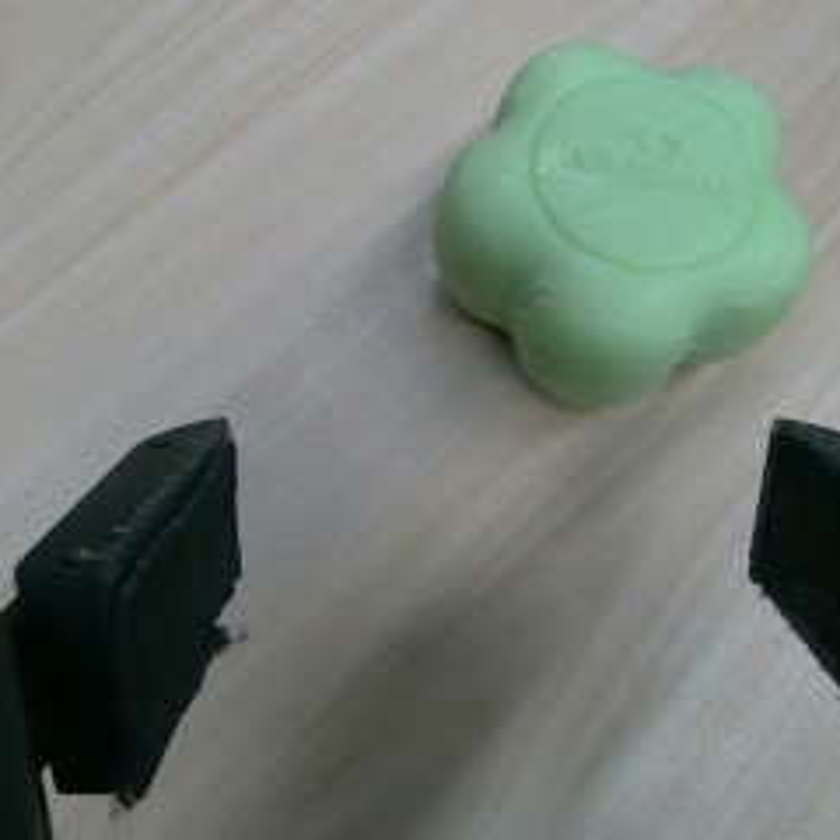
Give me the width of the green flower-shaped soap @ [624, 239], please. Best guess: 61 mm.
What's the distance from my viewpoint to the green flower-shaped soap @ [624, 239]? Roughly 122 mm from the viewpoint.
